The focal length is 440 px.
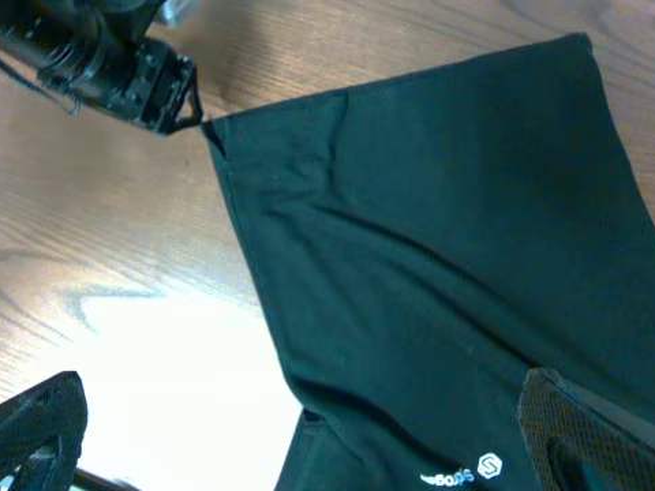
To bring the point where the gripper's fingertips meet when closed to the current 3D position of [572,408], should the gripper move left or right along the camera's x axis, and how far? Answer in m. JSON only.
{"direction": "right", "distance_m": 0.050}

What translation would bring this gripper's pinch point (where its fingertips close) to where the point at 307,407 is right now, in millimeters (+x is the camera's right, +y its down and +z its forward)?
(-14, 132, 360)

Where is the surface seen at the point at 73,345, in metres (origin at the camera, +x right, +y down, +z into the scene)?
(-0.275, 0.109, 0.460)

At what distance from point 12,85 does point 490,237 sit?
56.8 centimetres

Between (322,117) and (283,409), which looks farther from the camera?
(322,117)

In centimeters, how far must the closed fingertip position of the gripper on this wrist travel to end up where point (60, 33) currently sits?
28.8

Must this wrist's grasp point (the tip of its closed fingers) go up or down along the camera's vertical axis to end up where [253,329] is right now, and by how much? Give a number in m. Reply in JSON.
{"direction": "down", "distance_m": 0.055}

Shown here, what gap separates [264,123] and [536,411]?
447 millimetres

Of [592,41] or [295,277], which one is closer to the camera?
[295,277]

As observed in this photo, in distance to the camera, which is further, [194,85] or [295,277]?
[295,277]

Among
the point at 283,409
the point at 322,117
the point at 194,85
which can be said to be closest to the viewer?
the point at 194,85

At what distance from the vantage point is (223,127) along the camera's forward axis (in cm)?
48.7

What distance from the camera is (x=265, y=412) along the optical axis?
1.503 ft

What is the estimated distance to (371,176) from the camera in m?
0.486

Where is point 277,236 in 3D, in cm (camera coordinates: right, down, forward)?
(-5.4, -1.0, 47.7)

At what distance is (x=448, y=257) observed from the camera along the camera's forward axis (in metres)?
0.480

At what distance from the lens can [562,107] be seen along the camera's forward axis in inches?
19.66

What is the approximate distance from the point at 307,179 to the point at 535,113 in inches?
10.25

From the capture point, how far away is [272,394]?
0.460m

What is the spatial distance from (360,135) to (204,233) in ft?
0.666

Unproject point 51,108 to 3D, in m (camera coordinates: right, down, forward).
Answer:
(-0.318, -0.158, 0.486)

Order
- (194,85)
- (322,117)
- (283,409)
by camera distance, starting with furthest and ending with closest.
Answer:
(322,117), (283,409), (194,85)

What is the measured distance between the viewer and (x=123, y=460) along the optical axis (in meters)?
0.449

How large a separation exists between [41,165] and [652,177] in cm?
67.3

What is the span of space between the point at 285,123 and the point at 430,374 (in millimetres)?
310

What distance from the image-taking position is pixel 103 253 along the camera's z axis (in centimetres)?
47.1

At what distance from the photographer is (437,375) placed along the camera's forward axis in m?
0.464
